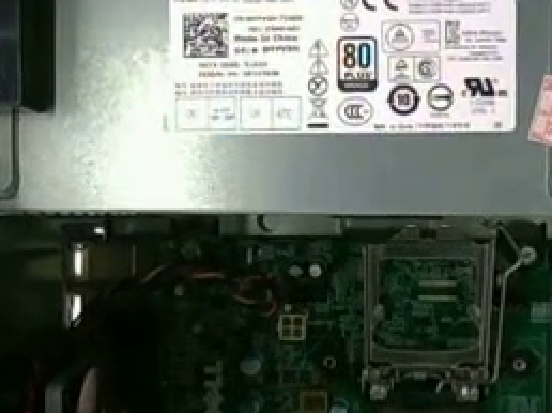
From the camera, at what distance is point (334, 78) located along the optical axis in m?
0.192

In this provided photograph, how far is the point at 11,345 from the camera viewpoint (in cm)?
21.4

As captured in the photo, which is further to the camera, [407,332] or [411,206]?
[407,332]

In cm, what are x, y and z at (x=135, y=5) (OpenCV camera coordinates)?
(-3.1, -4.5, 19.7)

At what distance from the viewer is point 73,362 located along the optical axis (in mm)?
219

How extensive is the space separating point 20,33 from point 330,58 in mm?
67

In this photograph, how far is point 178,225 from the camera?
0.341m

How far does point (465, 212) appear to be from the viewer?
7.44 inches

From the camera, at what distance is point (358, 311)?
330 millimetres

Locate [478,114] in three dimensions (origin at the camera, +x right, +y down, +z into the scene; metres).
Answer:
(0.045, -0.021, 0.188)

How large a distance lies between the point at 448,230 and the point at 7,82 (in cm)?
18.7

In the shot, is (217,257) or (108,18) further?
(217,257)

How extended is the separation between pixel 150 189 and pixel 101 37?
36mm

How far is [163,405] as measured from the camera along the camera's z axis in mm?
339

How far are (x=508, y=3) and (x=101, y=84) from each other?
0.093m

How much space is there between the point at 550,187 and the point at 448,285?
14.4cm

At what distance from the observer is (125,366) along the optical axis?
27.0cm

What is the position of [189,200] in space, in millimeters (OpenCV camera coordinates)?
(-19, -1, 195)

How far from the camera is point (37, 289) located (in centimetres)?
26.0

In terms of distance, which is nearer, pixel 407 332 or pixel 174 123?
pixel 174 123

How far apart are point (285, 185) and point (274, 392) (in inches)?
6.31
